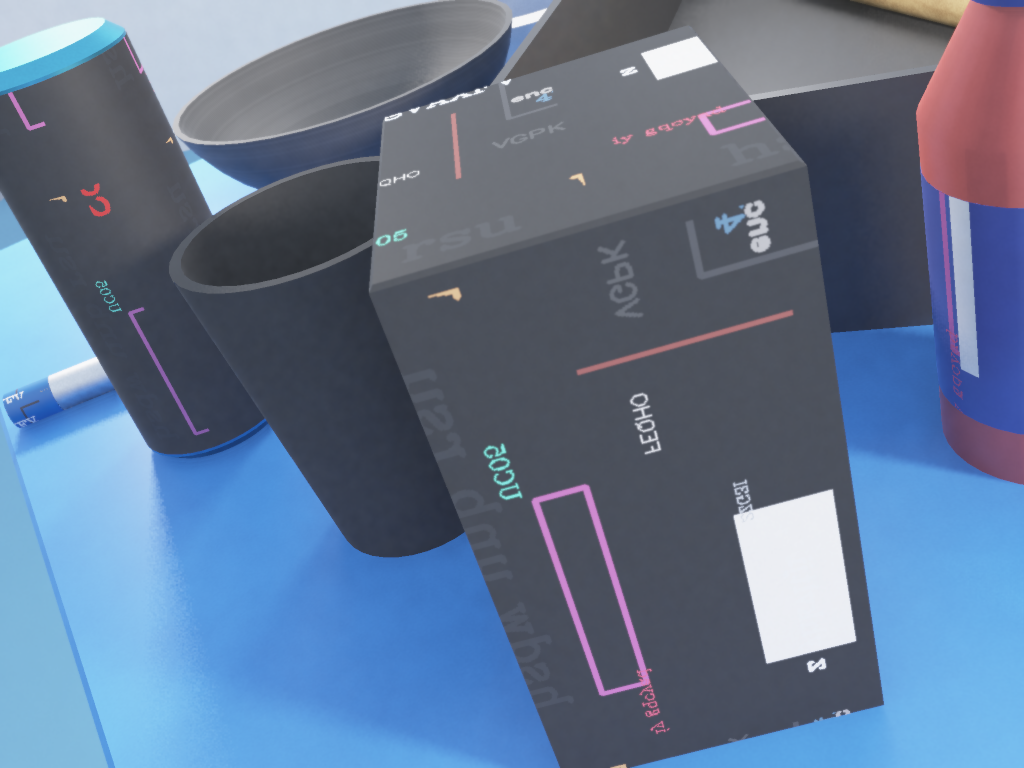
[request] What is the Euclidean distance between the can near (116,228) and the bowl near (342,87)? Report lengths in centimeters. No need to be exact. Spell it out.
[reply] Thirty centimetres.
[request] Which sits in front relative to the camera, the bowl near (342,87) or the cup near (320,351)?
[reply] The cup.
[request] Is the can near (116,228) farther from the camera than the battery near (56,393)?
[reply] No.
[request] Camera distance of the surface at (409,342)? Report lengths in centimeters. No need to be exact. Spell it out.
[reply] Sixteen centimetres.
